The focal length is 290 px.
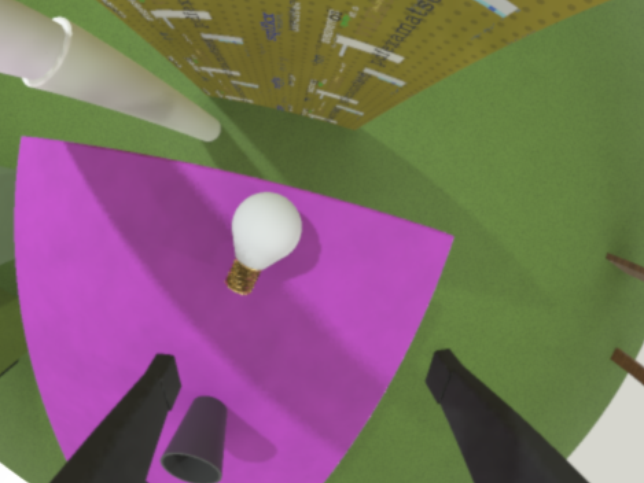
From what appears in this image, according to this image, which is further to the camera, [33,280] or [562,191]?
[562,191]

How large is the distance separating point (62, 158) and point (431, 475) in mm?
2546

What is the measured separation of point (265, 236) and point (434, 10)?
28.7 centimetres

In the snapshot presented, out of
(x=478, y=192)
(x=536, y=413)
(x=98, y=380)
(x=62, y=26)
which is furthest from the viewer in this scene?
(x=536, y=413)

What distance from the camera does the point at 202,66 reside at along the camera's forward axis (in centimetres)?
56.2

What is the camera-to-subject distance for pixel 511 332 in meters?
1.293

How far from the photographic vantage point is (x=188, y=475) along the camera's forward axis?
220mm

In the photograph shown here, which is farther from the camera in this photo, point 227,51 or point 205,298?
point 227,51

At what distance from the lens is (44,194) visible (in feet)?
0.713

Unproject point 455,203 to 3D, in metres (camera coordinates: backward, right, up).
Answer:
(-1.083, 0.539, 0.149)

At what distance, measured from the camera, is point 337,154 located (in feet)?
3.238

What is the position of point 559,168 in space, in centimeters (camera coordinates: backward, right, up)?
(-111.5, 123.4, 36.4)

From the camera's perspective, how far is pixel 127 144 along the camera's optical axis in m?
0.875

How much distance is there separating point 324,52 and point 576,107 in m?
1.616

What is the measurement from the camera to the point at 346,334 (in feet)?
0.969

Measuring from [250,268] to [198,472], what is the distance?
0.248 meters

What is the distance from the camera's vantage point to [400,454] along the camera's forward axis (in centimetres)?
143.3
